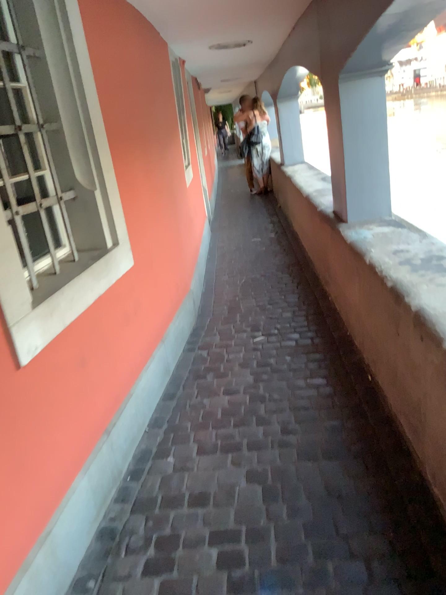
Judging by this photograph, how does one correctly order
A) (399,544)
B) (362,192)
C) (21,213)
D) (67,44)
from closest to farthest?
(399,544) < (21,213) < (67,44) < (362,192)

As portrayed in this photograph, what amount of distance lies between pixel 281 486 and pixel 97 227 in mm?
1314

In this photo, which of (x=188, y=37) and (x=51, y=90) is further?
(x=188, y=37)

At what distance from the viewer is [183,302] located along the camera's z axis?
3447mm

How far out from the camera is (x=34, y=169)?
1885 millimetres

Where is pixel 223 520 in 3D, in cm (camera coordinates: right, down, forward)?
(0, 82, 175)

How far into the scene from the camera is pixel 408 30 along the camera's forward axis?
218 cm

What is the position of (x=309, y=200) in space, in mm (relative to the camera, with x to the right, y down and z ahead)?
(825, -864, 4664)

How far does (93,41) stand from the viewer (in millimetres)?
2123

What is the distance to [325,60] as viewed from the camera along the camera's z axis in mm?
2867

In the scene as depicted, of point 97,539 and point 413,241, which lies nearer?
point 97,539

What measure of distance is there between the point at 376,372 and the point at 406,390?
44 centimetres

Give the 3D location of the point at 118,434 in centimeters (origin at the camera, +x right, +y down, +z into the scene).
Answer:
(-43, 60, 205)

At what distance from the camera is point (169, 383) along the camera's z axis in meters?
2.70

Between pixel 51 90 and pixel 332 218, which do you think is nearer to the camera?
pixel 51 90

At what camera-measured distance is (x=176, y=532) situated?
173 centimetres

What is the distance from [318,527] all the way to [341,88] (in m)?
2.31

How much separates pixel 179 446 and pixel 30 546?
0.85m

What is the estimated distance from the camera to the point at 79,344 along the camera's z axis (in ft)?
6.00

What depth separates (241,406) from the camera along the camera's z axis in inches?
94.6

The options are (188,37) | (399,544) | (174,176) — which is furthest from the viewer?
(188,37)

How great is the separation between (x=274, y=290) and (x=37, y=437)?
2600 millimetres

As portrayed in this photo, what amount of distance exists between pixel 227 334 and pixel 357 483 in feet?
5.05
